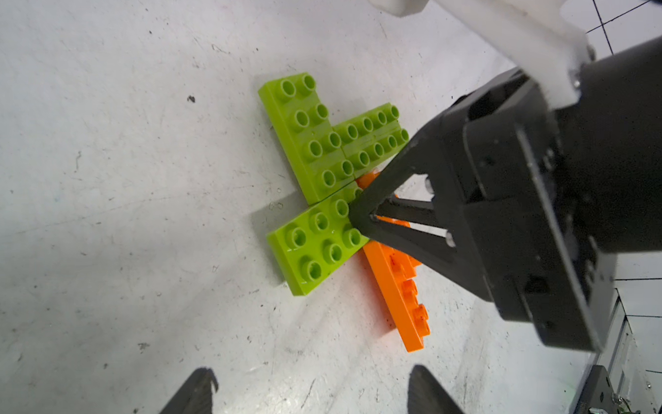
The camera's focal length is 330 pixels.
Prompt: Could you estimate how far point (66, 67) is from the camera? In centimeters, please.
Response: 11.6 centimeters

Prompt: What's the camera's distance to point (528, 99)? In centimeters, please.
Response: 9.3 centimeters

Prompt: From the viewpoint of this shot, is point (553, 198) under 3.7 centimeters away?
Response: Nope

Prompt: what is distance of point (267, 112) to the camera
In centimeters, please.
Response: 18.0 centimeters

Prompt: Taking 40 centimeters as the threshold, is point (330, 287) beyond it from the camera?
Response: Nope

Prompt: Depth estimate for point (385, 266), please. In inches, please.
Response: 7.6 inches

